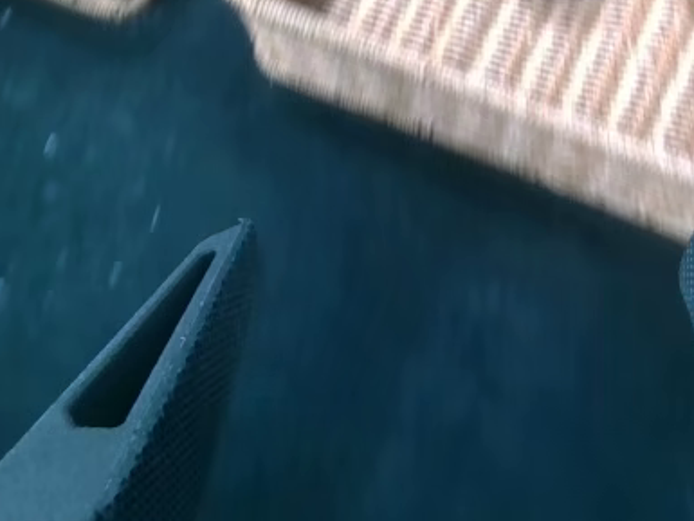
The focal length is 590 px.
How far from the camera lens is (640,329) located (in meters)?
0.297

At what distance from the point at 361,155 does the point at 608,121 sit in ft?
0.487

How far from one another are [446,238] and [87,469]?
0.272m

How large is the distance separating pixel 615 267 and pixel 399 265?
0.121 metres

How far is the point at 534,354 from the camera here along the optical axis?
30.4cm

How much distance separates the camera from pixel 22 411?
345 millimetres

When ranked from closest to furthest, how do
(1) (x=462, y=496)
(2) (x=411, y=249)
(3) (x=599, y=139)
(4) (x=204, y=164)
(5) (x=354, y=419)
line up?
(3) (x=599, y=139) → (1) (x=462, y=496) → (5) (x=354, y=419) → (2) (x=411, y=249) → (4) (x=204, y=164)

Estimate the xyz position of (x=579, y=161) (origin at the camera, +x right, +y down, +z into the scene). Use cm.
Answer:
(12.1, -5.2, 29.3)

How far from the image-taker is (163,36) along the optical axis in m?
0.406

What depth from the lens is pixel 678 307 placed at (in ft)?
0.969

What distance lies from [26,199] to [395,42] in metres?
0.247

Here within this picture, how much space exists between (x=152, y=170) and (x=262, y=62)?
0.314 feet

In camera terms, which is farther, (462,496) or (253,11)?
(253,11)

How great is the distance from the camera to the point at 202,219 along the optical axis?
36.2 cm

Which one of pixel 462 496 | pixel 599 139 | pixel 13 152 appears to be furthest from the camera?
pixel 13 152

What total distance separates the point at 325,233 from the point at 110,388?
0.259 meters

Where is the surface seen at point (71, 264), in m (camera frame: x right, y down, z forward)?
(-0.160, 0.002, 0.367)

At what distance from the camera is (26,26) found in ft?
1.397

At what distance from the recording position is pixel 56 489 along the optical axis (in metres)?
0.075

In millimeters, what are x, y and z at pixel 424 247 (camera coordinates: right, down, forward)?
(45, -7, 332)

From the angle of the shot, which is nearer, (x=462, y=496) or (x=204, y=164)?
(x=462, y=496)

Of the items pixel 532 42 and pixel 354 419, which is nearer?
pixel 354 419

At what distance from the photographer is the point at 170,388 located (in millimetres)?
89
